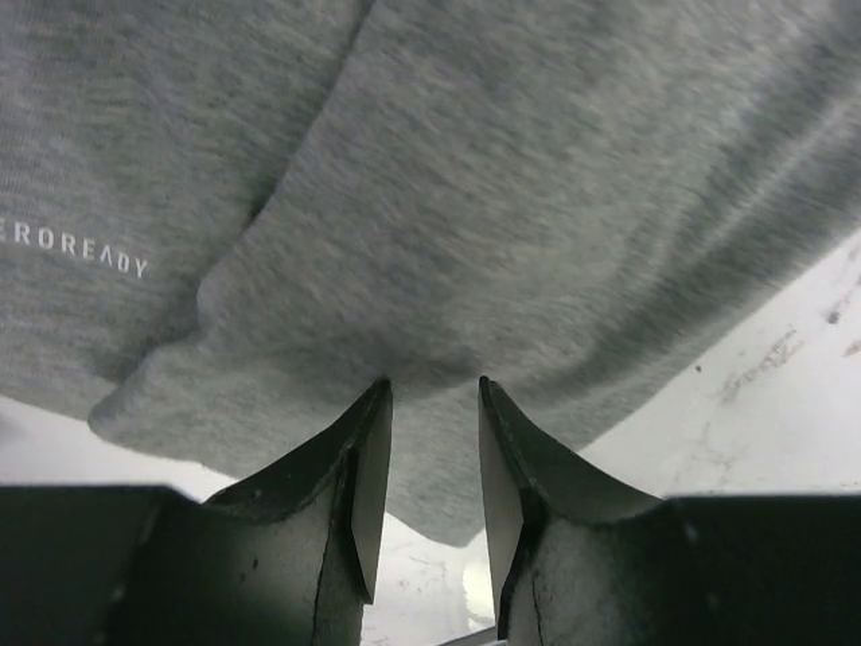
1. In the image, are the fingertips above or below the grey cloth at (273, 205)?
Below
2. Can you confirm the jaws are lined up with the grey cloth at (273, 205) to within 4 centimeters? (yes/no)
No
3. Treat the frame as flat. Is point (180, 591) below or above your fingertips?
Below
